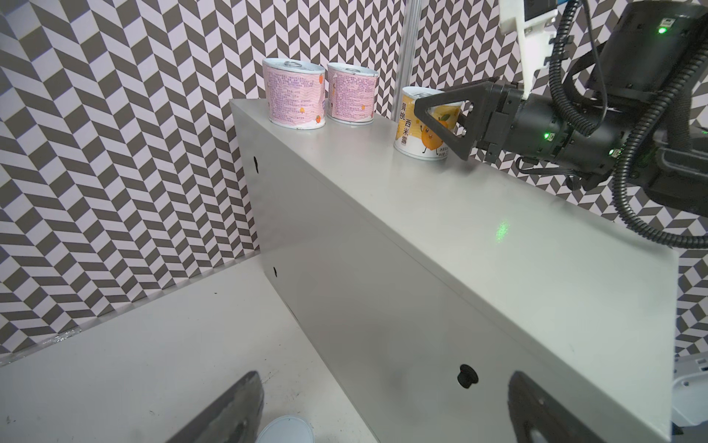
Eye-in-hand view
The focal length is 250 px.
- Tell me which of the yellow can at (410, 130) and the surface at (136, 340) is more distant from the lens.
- the surface at (136, 340)
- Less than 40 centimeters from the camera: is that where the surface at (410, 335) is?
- yes
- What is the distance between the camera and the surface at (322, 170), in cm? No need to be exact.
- 25 centimeters
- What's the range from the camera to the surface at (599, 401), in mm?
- 119 millimeters
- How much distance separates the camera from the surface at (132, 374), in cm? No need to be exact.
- 40 centimeters
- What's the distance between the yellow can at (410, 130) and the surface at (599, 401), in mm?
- 266 millimeters
